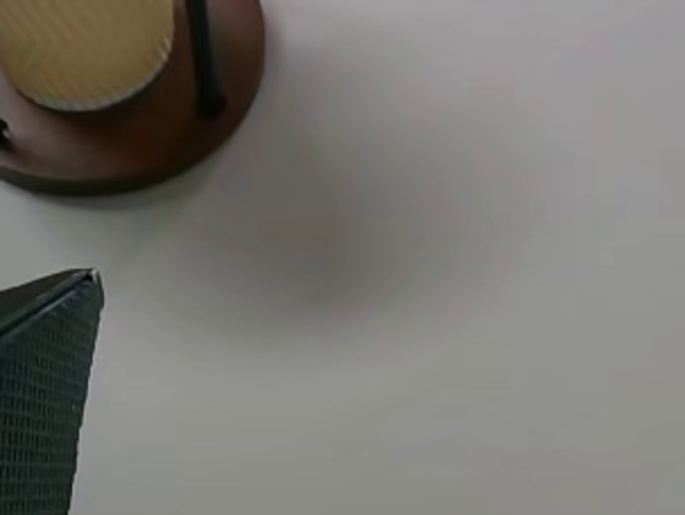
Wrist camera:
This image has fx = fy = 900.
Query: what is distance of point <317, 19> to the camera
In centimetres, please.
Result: approximately 29.1 centimeters
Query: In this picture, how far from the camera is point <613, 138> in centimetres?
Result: approximately 28.1 centimeters
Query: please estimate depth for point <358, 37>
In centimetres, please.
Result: approximately 28.9 centimeters
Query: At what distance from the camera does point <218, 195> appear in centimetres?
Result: approximately 26.2 centimeters
